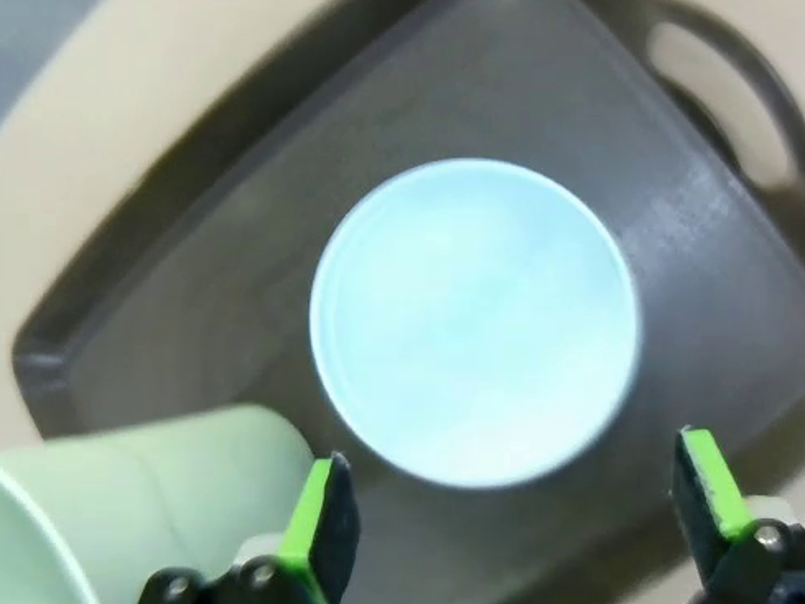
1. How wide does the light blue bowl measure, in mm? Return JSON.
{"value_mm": 113}
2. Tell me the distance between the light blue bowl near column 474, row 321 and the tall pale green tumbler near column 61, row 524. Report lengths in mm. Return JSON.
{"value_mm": 146}
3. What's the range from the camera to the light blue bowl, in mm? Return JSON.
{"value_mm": 205}
